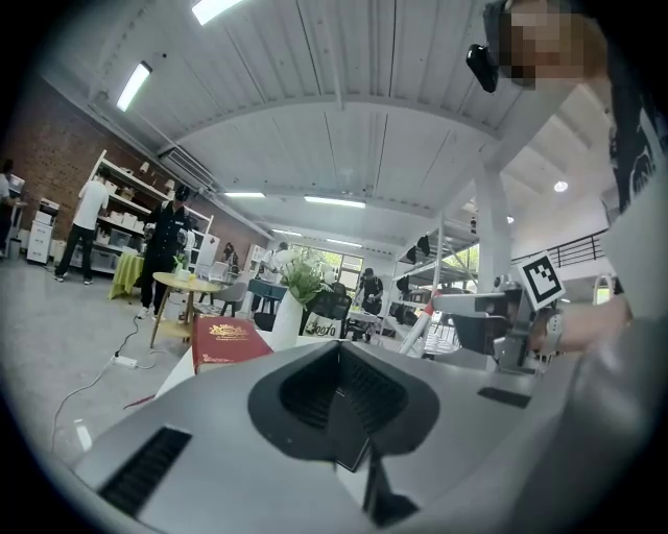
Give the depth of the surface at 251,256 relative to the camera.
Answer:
~492 cm
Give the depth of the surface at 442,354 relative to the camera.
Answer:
~111 cm
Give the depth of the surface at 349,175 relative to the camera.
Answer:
~258 cm
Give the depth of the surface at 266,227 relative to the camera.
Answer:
~517 cm
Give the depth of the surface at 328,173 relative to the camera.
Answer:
~264 cm
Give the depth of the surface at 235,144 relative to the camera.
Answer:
~209 cm
